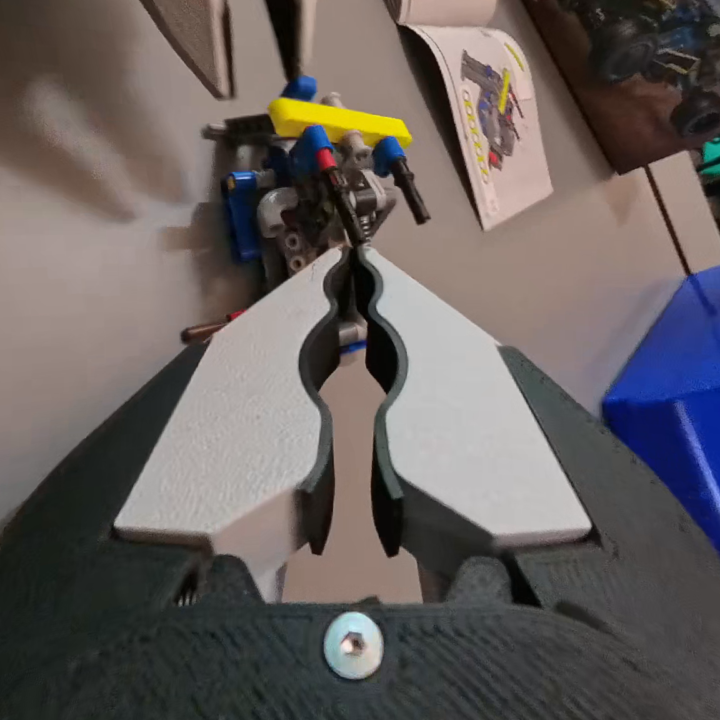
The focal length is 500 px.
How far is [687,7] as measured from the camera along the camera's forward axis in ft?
1.080

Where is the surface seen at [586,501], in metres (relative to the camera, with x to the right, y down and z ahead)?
(0.030, 0.018, 0.071)

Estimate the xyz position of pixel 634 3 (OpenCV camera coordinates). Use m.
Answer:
(0.203, -0.266, 0.341)

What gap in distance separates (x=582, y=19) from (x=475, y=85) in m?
0.164

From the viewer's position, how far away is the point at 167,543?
0.067m

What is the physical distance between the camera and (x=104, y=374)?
0.157 meters

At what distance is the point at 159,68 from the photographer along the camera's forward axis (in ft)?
0.576

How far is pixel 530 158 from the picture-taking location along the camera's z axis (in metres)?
0.336

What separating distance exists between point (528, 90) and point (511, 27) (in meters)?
0.077

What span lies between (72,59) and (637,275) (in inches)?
17.32

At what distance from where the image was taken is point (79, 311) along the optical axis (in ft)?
0.503

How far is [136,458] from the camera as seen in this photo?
75mm

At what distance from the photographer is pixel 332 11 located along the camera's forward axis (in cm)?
23.8

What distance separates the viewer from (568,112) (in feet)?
1.318

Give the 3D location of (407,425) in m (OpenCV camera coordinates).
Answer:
(0.007, 0.009, 0.080)
